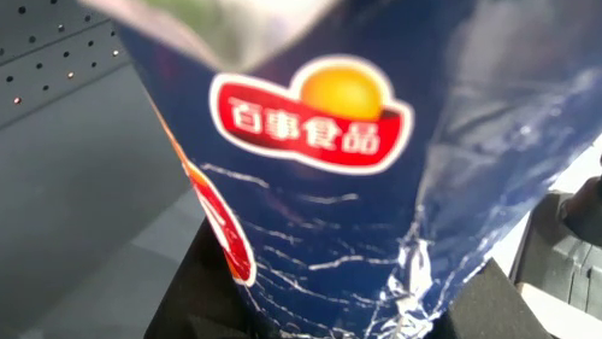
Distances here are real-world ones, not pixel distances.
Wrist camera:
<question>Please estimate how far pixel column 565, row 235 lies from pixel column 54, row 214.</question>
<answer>55.2 centimeters</answer>
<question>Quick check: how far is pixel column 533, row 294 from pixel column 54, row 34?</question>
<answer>52.3 centimeters</answer>
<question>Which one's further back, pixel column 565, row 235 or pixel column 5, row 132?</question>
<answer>pixel column 565, row 235</answer>
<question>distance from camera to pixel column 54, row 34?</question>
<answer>31.1 centimeters</answer>
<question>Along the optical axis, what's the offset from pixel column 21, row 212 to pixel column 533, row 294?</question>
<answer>14.3 centimeters</answer>
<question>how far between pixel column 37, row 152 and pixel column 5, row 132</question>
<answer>3.4 centimeters</answer>
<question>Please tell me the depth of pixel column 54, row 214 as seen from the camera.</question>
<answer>28.7 centimeters</answer>
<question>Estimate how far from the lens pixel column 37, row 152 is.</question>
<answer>31.4 centimeters</answer>
